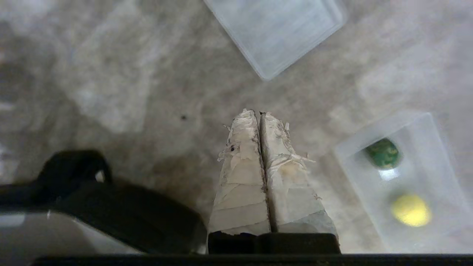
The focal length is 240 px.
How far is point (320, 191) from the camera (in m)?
0.515
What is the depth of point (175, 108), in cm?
48.2
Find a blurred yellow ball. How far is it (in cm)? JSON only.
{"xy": [411, 210], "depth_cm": 50.3}
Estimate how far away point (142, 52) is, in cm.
45.6
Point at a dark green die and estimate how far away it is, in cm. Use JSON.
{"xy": [383, 153], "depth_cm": 45.4}
